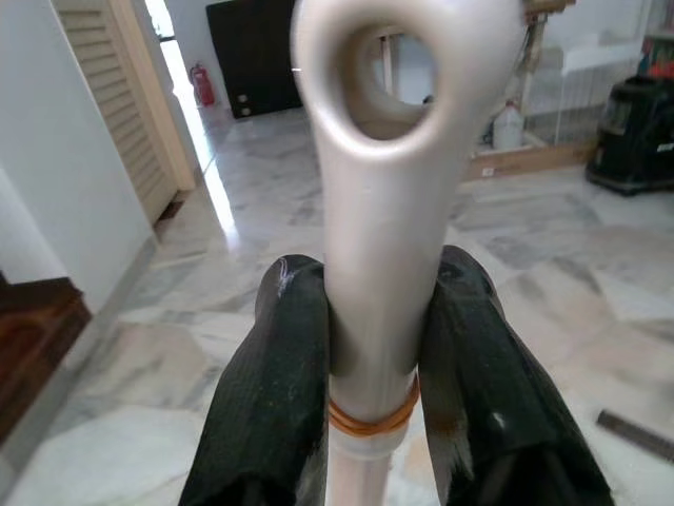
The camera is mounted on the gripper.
[request] Can you tell me which is farther away, pixel (356, 287) or pixel (633, 387)?
[A] pixel (356, 287) [B] pixel (633, 387)
[reply] B
[request] From this vantage point, how far off is pixel (375, 391)?
[A] 5.7 inches [B] 3.6 inches
[reply] B
[request] How far back from the lens is pixel (365, 181)?
[A] 1.5 inches [B] 2.5 inches [C] 4.2 inches
[reply] B
